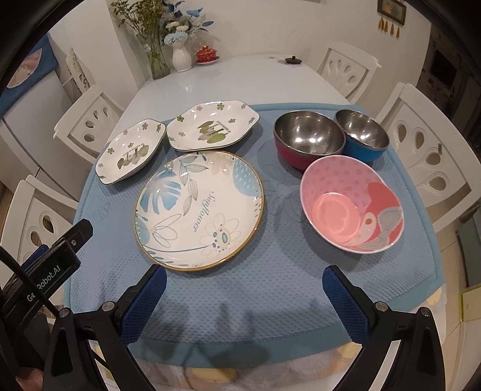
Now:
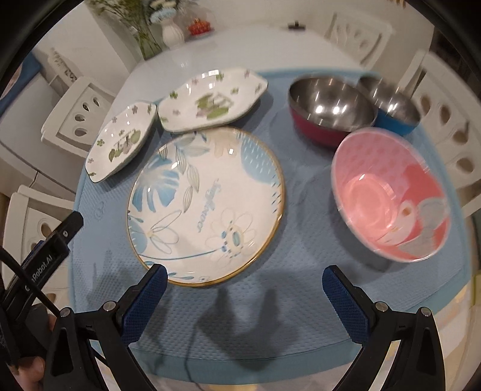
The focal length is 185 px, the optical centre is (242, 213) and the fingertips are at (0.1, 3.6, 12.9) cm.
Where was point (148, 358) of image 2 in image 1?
[143, 342]
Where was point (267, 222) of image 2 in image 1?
[249, 225]
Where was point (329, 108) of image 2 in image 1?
[307, 138]
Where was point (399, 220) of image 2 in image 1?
[362, 228]
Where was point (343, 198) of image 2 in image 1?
[312, 210]
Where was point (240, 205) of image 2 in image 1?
[230, 212]
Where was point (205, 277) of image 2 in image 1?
[198, 264]
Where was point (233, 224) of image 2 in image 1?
[223, 227]
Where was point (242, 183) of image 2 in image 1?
[232, 196]
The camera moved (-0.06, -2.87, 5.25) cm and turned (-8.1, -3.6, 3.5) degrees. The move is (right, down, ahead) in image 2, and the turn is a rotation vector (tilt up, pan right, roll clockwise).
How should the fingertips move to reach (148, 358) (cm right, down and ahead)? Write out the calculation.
Same point in image 1: (143, 342)
Lens distortion: too large to triangulate
Depth by eye: about 16.9 cm
Right of the camera: about -12.8 cm
Down from the camera: about 19.7 cm
Offset = (right, down, depth) - fingertips = (-12.8, 19.7, 16.9) - (0.1, 3.6, 12.9) = (-12.9, 16.1, 4.0) cm
Between the fingers? no
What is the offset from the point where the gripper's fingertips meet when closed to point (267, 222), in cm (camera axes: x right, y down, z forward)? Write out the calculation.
Same point in image 1: (249, 225)
Lens distortion: small
With the camera's turn undone = (249, 225) rotated by (8.1, 3.6, -3.5) degrees = (261, 198)
Shift in y = 198 - 222 = -24 px
Pixels from centre = 198 - 213 = -15 px
Depth = (focal length * move down - pixels from centre * move ahead) / shift = (185 * (-2.87) - (-15) * 5.25) / (-24) = (-530.95 - (-78.75)) / (-24) = -452.2 / (-24) = 18.8 cm
Right of the camera = (x - centre x) * depth / focal length = (267 - 242) * 18.8 / 185 = 2.5 cm
Down from the camera = (y - centre y) * depth / focal length = (222 - 213) * 18.8 / 185 = 0.9 cm
Offset = (right, down, depth) - fingertips = (2.5, 0.9, 18.8) - (0.1, 3.6, 12.9) = (2.4, -2.7, 5.9) cm
Between the fingers? no
